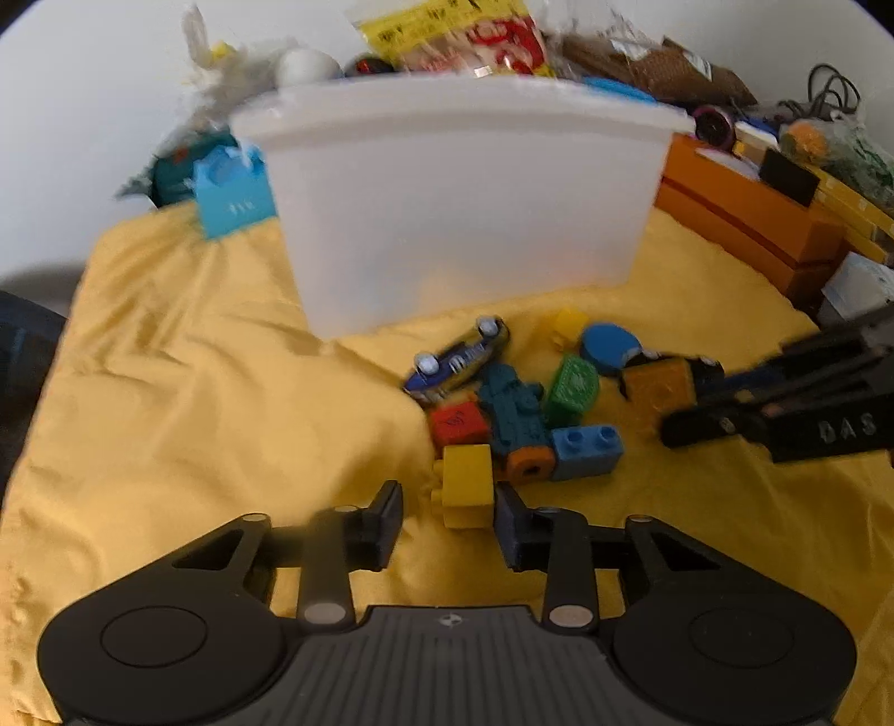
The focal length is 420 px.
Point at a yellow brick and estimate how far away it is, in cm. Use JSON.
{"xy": [466, 489], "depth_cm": 15.0}
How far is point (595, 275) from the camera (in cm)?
27.7
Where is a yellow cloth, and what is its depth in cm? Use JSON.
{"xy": [223, 391], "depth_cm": 20.2}
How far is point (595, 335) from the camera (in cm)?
23.7
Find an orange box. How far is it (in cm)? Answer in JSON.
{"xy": [749, 218], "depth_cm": 30.7}
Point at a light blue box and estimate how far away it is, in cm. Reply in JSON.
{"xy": [232, 195], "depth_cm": 32.4}
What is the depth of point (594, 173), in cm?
21.0
